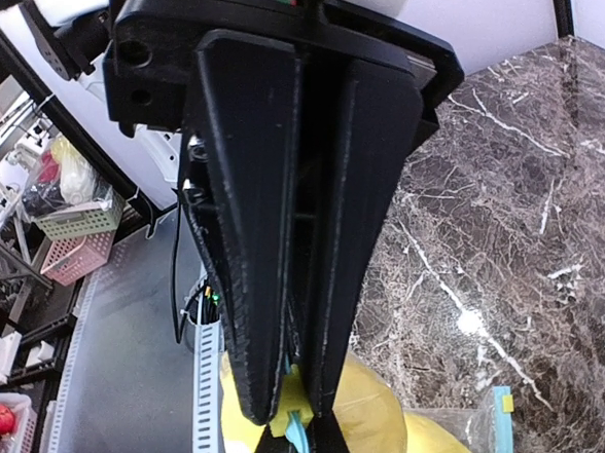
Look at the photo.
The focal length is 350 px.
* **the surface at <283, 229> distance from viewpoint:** 6.4 centimetres
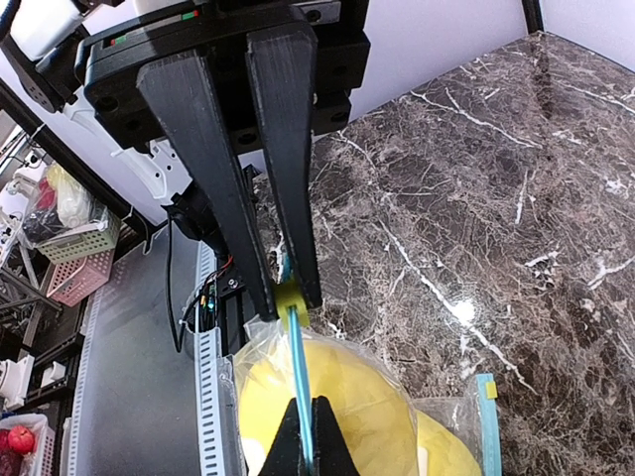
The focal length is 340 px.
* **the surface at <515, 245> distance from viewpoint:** 31.8 centimetres
